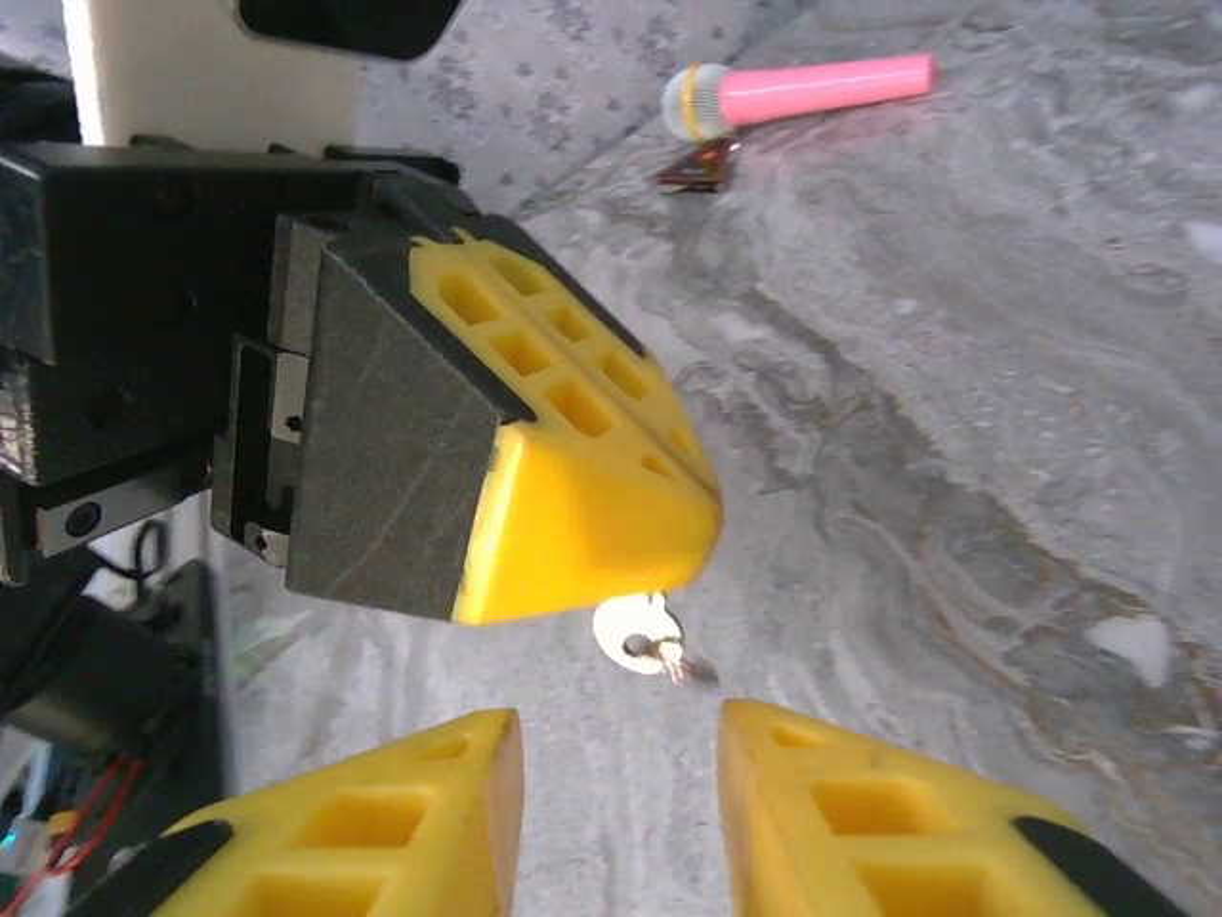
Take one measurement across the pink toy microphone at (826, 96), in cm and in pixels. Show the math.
True span ≈ 17.3 cm
Opposite edges: (662, 104), (928, 92)
Apparent span = √((928 − 662)² + (104 − 92)²) = 266 px
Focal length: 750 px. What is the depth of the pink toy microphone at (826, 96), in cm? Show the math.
Distance from the camera = focal length × true span ÷ apparent span = 750 × 17.3 ÷ 266 = 48.8 cm
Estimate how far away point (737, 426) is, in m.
0.335
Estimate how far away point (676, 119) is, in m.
0.519
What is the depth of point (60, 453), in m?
0.100
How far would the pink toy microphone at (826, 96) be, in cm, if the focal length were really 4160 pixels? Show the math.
Distance from the camera = focal length × true span ÷ apparent span = 4160 × 17.3 ÷ 266 = 270.6 cm
